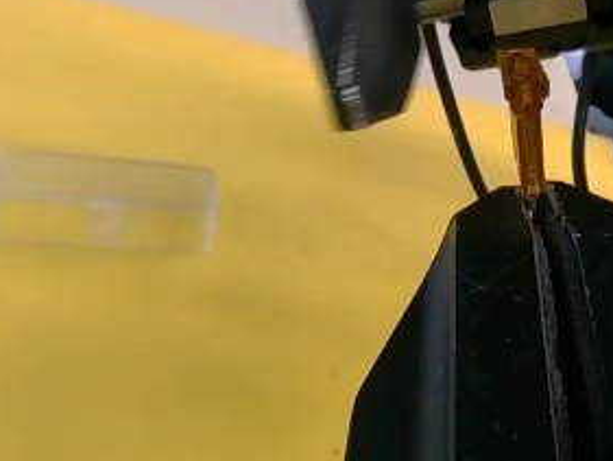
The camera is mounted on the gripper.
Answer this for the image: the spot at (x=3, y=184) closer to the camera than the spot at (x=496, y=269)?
No
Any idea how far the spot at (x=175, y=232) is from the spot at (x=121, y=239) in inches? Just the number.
0.9
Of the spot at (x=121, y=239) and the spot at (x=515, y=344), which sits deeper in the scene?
spot at (x=121, y=239)
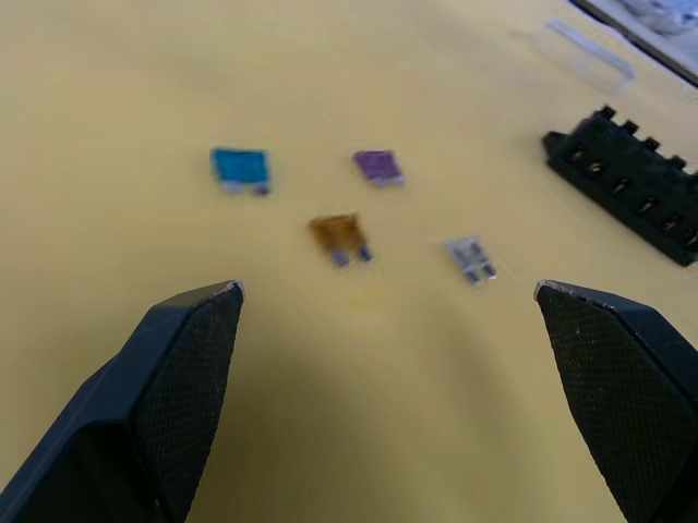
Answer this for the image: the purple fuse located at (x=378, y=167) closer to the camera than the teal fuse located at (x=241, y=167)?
No
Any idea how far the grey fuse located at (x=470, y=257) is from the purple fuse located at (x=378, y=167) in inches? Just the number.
2.2
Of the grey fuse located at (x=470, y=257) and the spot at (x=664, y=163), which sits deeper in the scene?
spot at (x=664, y=163)
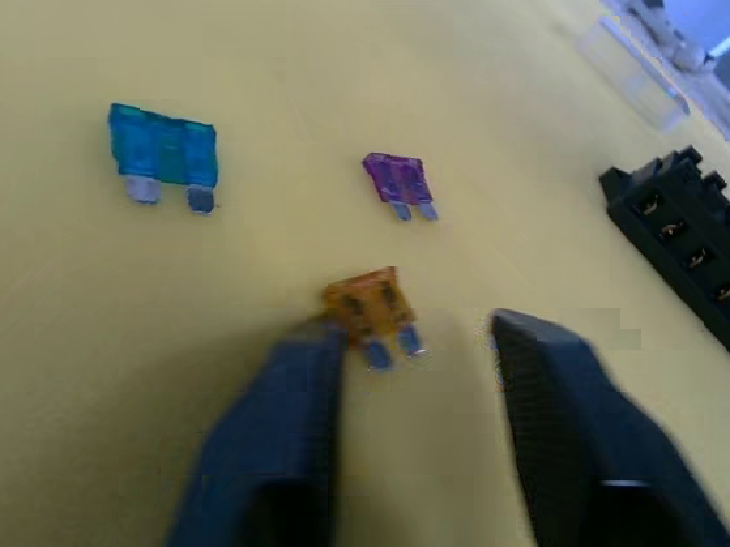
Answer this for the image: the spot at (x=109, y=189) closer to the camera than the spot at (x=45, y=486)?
No
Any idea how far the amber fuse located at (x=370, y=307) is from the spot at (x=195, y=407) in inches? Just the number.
1.5
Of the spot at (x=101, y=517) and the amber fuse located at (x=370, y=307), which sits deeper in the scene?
amber fuse located at (x=370, y=307)
